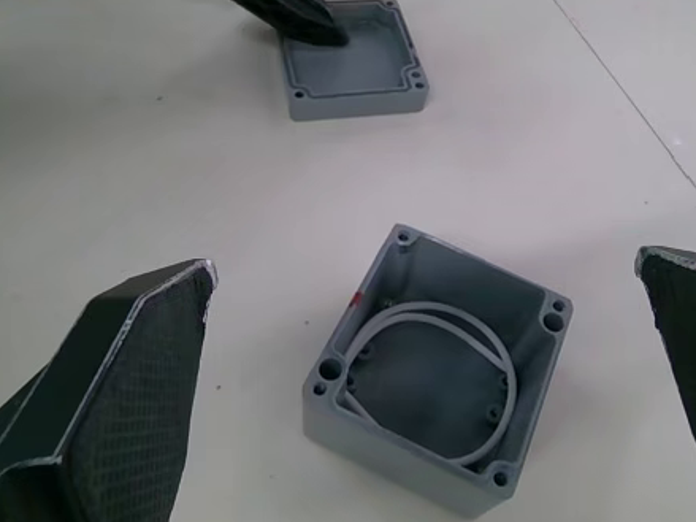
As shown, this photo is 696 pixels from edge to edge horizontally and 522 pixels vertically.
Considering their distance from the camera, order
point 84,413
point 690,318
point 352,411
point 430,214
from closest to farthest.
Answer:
point 84,413 → point 690,318 → point 352,411 → point 430,214

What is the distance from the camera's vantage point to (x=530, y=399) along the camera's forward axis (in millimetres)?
205

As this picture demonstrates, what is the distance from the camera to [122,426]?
71 mm

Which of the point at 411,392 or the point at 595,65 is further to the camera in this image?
the point at 595,65

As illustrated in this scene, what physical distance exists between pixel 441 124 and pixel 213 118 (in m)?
0.114

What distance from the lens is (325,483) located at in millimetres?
218

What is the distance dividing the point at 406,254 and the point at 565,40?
228mm

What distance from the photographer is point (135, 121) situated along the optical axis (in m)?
0.297

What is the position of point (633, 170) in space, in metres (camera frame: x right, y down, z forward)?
(0.148, -0.047, 0.308)

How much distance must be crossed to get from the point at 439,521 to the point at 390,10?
0.879 ft

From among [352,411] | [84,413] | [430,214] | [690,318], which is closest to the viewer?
[84,413]

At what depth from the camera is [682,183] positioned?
0.307 metres

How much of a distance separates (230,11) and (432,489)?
0.272m

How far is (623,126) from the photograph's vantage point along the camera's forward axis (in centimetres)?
32.6

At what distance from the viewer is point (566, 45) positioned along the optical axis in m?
0.362

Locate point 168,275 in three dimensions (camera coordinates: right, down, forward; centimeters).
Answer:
(-2.6, 0.2, 9.2)

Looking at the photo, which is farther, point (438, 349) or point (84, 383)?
point (438, 349)

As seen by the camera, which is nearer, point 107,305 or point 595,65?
point 107,305

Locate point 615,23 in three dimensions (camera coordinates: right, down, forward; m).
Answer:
(0.175, -0.155, 0.382)

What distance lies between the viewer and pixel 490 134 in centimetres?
31.2

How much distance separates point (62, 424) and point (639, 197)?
0.973ft

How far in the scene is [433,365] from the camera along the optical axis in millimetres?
235

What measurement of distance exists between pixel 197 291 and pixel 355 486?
0.466 feet
